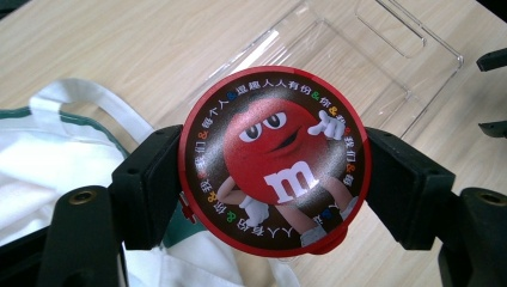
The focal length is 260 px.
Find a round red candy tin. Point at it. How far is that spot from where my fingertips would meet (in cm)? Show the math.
Where the fingertips would meet: pixel (276, 148), depth ≈ 11.2 cm
Round red candy tin: pixel (275, 162), depth ≈ 8.7 cm
Ahead = object depth − fingertip depth = 8.7 − 11.2 = -2.5 cm
Right of the fingertips ≈ -0.2 cm
Down from the fingertips ≈ 0.4 cm
Distance = √(ahead² + right² + down²) = √((-2.5)² + (-0.2)² + 0.4²) = 2.5 cm
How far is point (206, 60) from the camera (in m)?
0.319
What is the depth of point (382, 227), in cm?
28.4
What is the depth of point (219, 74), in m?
0.315
